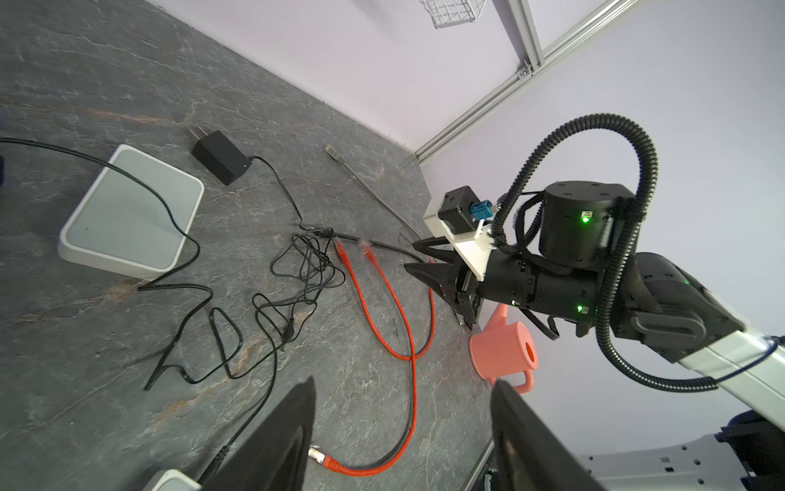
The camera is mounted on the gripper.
Suppose the black adapter stays put and the gripper edges right from the camera's view. Does the gap between them shrink? no
Sweeping sideways from the photo's centre, which direction gets you to the edge without ever passing the smaller white box located at <121, 236>, left or right? right
Going to the black adapter and then back again, does the gripper move rightward first, in the camera's view? no
